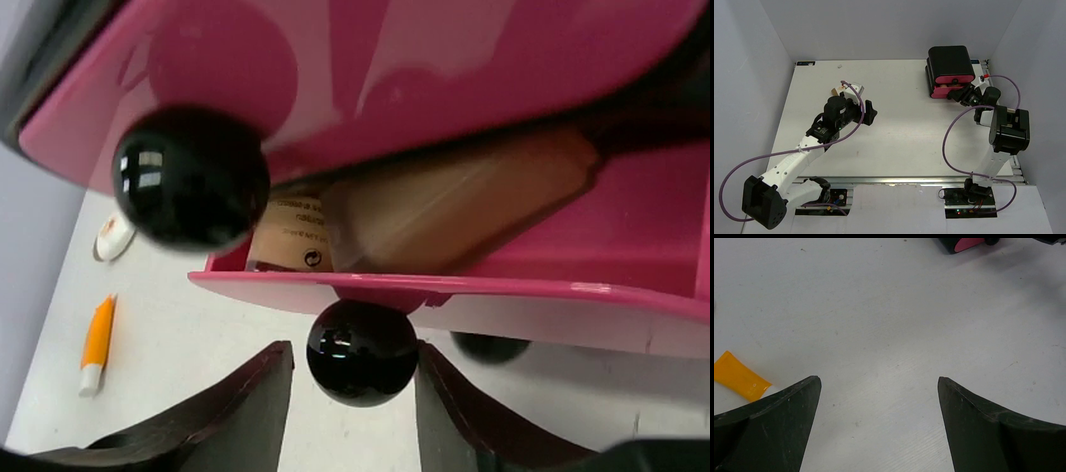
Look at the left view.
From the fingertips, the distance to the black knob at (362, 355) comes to 2.4 centimetres.
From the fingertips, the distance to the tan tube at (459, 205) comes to 5.6 centimetres.
